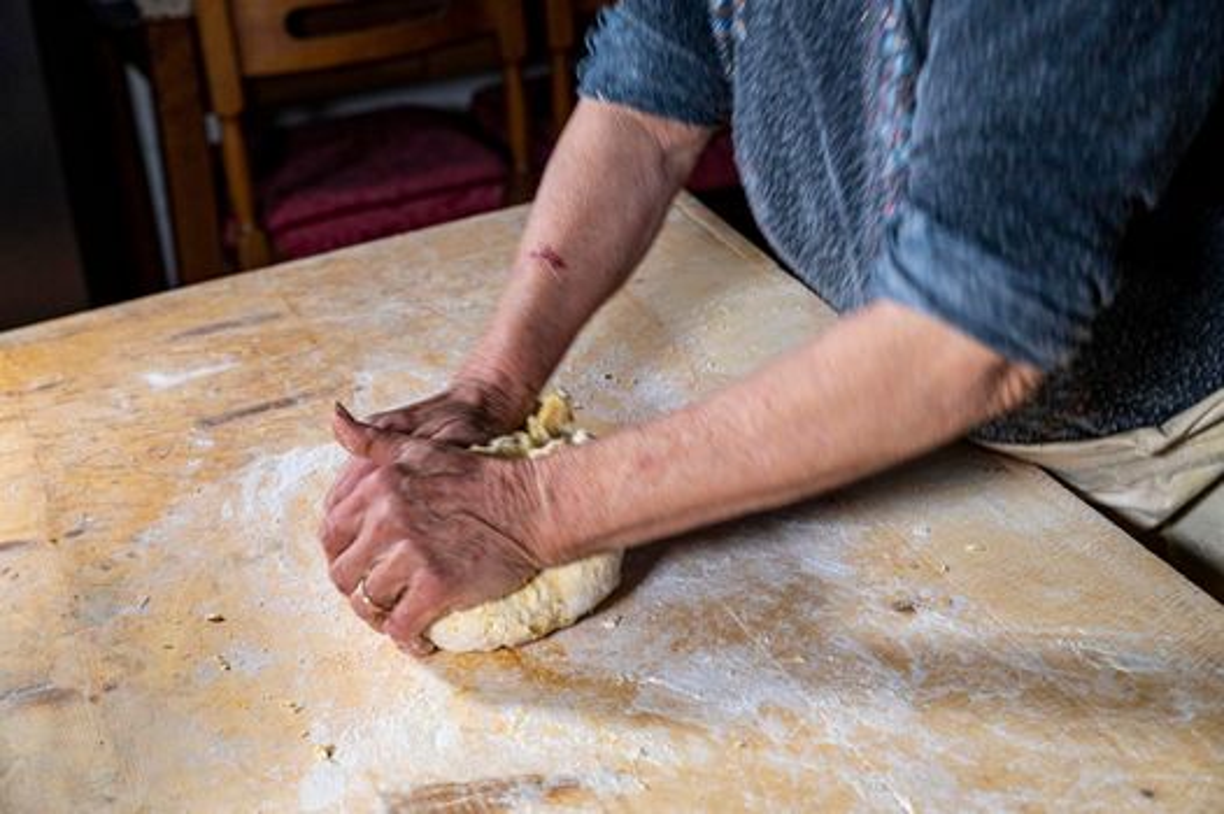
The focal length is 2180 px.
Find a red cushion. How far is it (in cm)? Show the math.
Location: (375, 180)
Endpoints: (261, 201), (499, 156)
Size in the image = √((499 - 261)² + (201 - 156)²) = 242 px
Actual size ≈ 31.9 cm
Depth = focal length × actual size / size in the image = 2180 × 31.9 / 242 = 287.4 cm
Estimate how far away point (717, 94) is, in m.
1.772
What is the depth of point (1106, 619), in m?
1.504
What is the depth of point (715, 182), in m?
2.984
